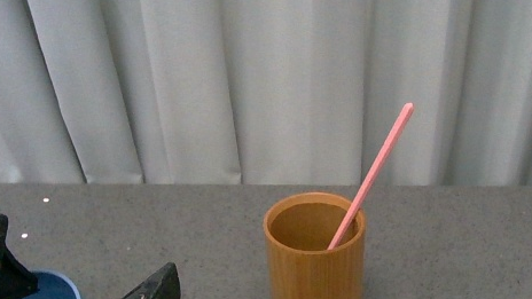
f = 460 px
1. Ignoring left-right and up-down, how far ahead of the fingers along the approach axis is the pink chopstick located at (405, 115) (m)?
0.253 m
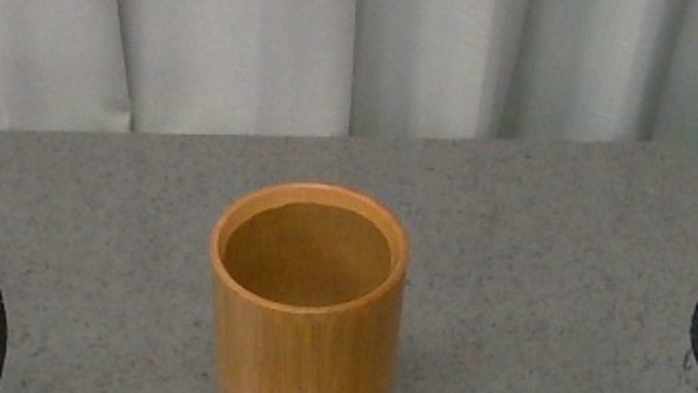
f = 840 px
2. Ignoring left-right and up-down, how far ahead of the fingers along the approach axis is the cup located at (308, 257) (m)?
0.217 m
